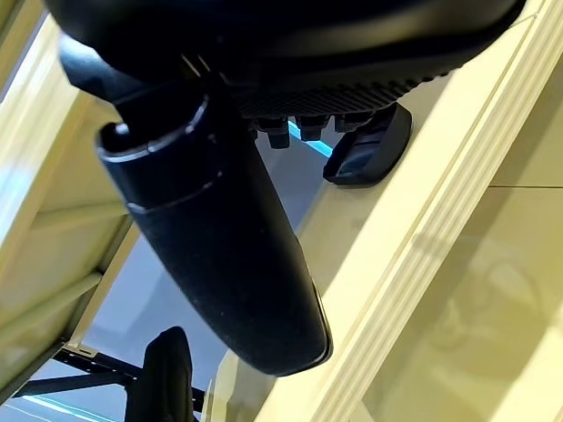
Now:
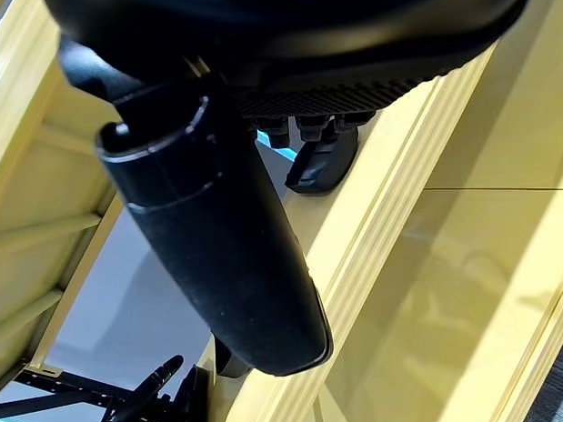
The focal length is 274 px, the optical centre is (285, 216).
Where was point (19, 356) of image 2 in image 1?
[59, 334]
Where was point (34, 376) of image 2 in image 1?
[71, 355]
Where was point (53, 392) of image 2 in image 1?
[88, 372]
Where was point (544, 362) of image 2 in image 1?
out of view
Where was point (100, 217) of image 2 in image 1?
hidden
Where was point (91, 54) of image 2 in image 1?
on the gripper
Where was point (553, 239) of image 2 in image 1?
out of view
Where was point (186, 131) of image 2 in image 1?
on the gripper
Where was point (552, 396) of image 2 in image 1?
out of view
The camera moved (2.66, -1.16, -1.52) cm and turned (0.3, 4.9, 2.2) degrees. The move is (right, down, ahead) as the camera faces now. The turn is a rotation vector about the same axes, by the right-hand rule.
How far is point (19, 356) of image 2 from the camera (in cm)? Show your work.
Match in image 1: (59, 334)
Lens distortion: small
With the camera's turn undone = (59, 334) rotated by (-0.3, -4.9, -2.2) degrees = (21, 355)
Disparity in x = 21 - 19 = 2 px, too small to triangulate
Depth ~ 70.5 cm
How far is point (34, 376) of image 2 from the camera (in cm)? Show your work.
Match in image 1: (71, 355)
Lens distortion: small
With the camera's turn undone = (71, 355) rotated by (-0.3, -4.9, -2.2) degrees = (36, 377)
Disparity in x = 36 - 34 = 2 px, too small to triangulate
Depth ~ 71.7 cm
